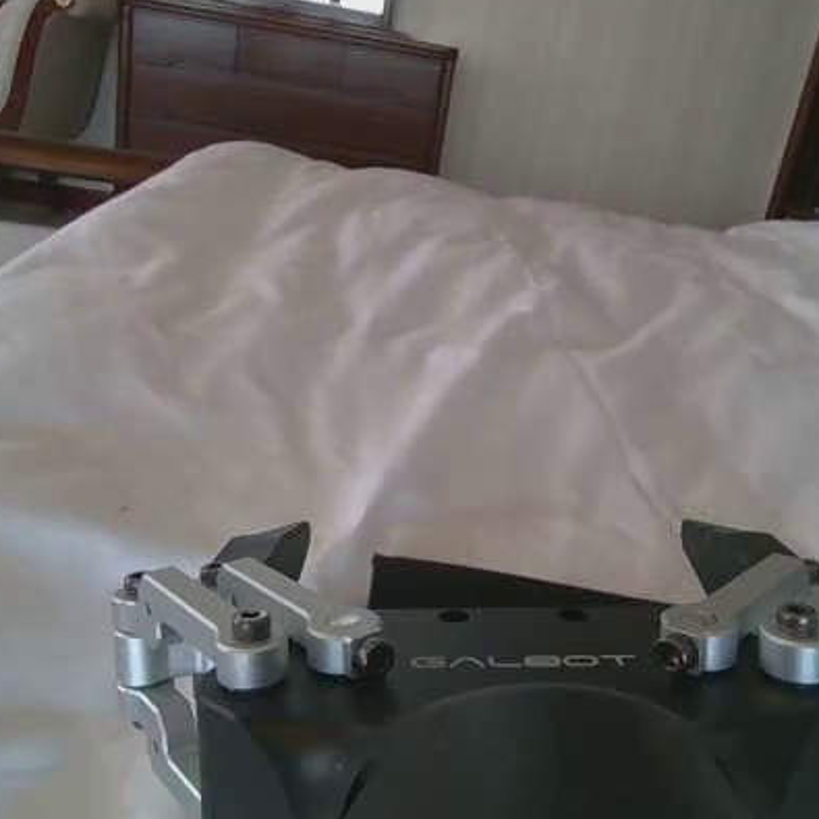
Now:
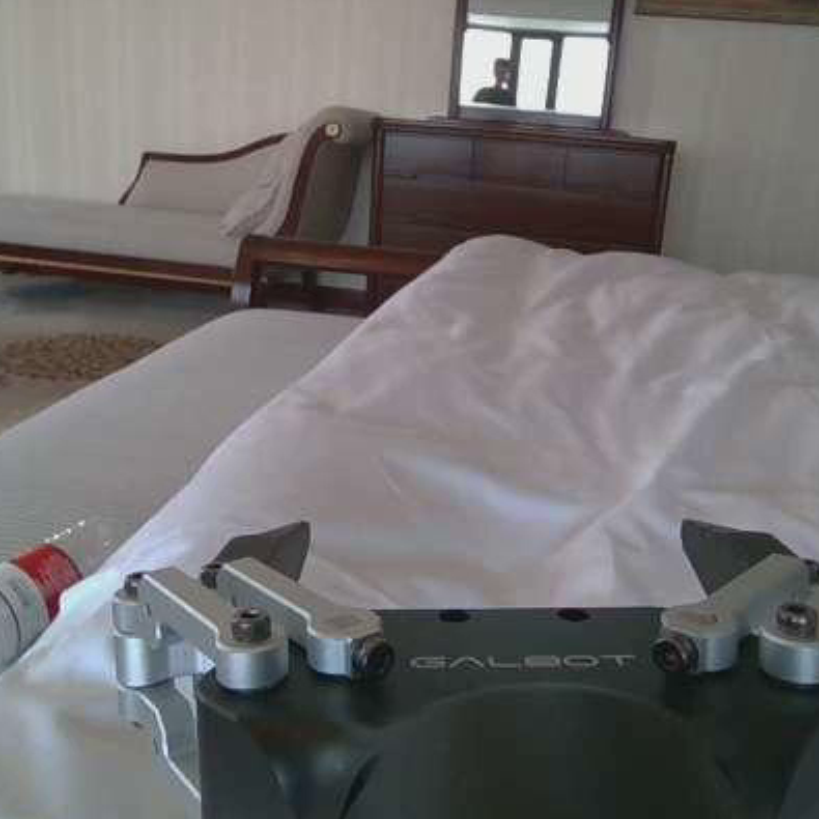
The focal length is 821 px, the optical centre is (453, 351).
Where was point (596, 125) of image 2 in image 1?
[377, 24]
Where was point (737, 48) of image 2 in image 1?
out of view
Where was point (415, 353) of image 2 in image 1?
[67, 309]
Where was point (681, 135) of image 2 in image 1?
[464, 43]
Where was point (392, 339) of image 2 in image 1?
[44, 284]
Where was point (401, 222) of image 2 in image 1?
[155, 118]
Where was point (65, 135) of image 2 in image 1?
out of view
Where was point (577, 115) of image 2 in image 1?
[360, 11]
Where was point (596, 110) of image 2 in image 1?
[379, 8]
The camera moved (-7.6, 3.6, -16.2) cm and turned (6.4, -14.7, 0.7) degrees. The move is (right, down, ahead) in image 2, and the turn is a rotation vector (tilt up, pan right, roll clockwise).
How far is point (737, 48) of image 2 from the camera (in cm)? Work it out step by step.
In image 1: out of view, so can't triangulate
Estimated depth ≈ 337.0 cm
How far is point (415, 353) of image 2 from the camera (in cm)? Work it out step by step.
In image 1: (67, 309)
Lens distortion: small
With the camera's turn undone = (67, 309) rotated by (-6.4, 14.7, -0.7) degrees = (301, 404)
Parallax in x = 301 - 415 = -114 px
Pixels from centre = 301 - 453 = -152 px
Depth = (focal length · move right - pixels from centre · move ahead) / parallax = (821 · (-7.6) - (-152) · (-16.2)) / (-114) = (-6239.6 - 2462.4) / (-114) = -8702 / (-114) = 76.3 cm
